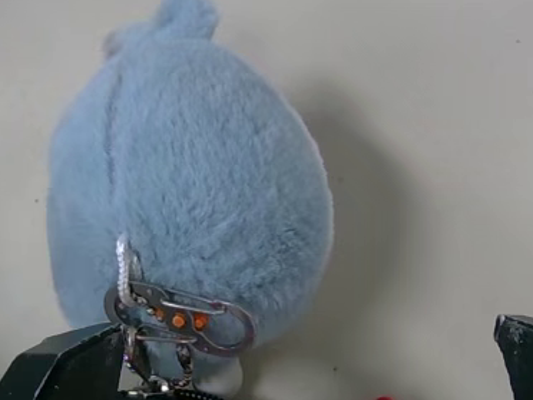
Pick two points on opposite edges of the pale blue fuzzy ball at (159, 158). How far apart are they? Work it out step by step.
True size: about 6.7 cm
Edge pixels: (50, 148), (325, 174)
Size in the image = sqrt((325 - 50)^2 + (174 - 148)^2) = 276 px
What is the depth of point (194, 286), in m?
0.117
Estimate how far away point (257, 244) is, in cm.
11.8
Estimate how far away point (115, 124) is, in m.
0.123
